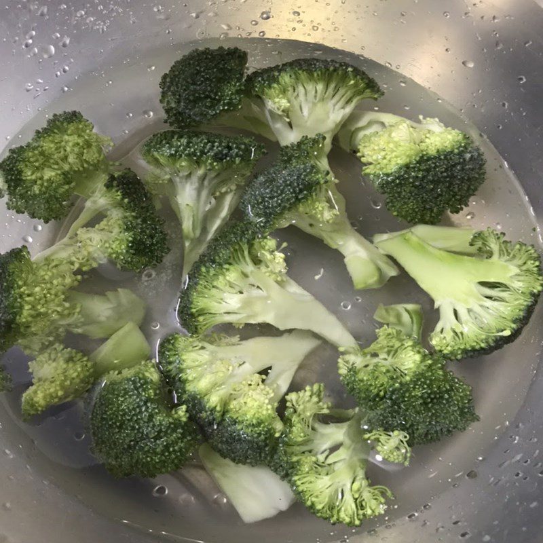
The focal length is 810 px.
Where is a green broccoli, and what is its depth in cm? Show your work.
Position in the image: (250, 288)
Endpoints: (193, 267), (355, 341)
Span in the image = √((355 − 193)² + (341 − 267)²) = 178 px
Actual span ≈ 7.3 cm
Depth = focal length × actual span / span in the image = 810 × 7.3 / 178 = 33.2 cm
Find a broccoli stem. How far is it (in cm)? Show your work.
Position in the image: (106, 311)
Endpoints: (79, 314), (144, 307)
Span in the image = √((144 − 79)² + (314 − 307)²) = 65 px
Actual span ≈ 2.8 cm
Depth = focal length × actual span / span in the image = 810 × 2.8 / 65 = 34.9 cm
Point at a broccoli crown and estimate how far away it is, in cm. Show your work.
Position in the image: (328, 460)
Endpoints: (293, 392), (360, 522)
Span in the image = √((360 − 293)² + (522 − 392)²) = 146 px
Actual span ≈ 6.0 cm
Depth = focal length × actual span / span in the image = 810 × 6.0 / 146 = 33.3 cm
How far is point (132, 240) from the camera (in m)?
0.34
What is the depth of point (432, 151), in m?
0.33
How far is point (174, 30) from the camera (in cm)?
39.8
